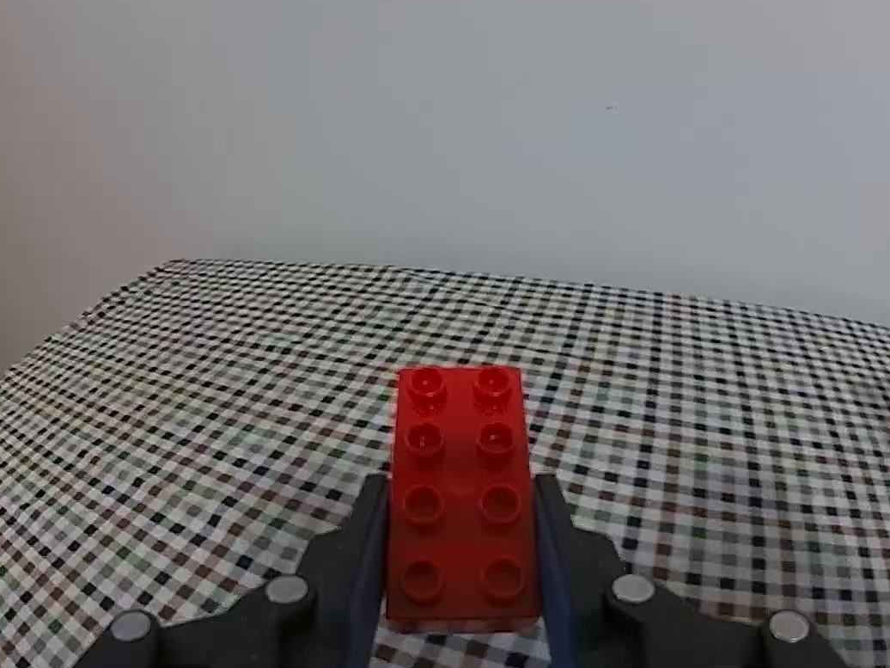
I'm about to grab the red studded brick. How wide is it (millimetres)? about 32 mm
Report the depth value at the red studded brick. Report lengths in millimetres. about 112 mm
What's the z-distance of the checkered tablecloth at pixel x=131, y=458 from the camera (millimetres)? about 288 mm
